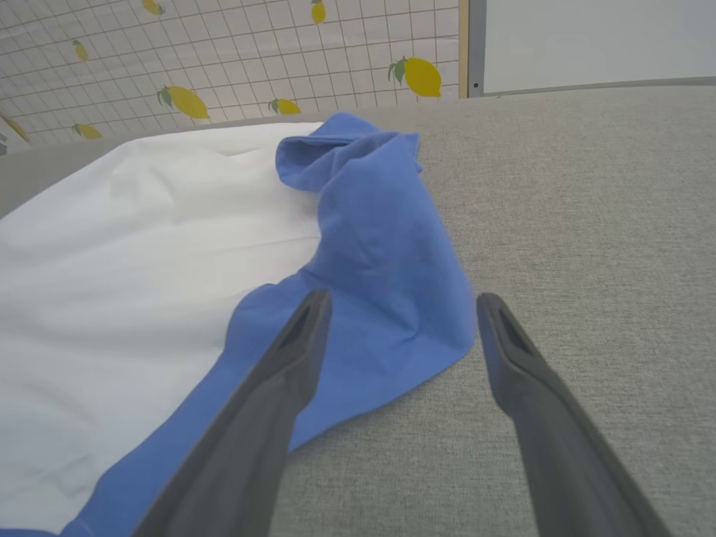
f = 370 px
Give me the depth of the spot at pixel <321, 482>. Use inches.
6.5in

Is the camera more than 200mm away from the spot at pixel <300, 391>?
No

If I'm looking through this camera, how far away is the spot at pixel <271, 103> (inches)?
36.7in

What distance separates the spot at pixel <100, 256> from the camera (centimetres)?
26.4cm

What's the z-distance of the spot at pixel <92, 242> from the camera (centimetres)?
27.1cm

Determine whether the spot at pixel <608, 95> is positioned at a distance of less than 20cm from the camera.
No

